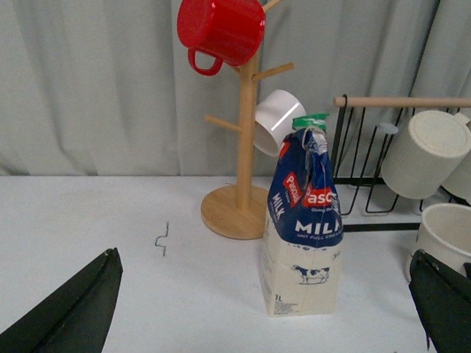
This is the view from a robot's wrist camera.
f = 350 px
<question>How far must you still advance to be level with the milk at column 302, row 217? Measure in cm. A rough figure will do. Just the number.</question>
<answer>17</answer>
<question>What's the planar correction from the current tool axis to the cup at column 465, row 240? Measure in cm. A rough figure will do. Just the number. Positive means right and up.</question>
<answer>(+28, -21)</answer>
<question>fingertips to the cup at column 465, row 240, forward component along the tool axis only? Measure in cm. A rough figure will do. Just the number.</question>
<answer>25</answer>
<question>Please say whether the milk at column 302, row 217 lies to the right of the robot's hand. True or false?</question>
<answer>true</answer>
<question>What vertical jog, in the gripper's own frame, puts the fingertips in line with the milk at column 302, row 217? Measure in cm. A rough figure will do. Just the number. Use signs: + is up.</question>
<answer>-12</answer>
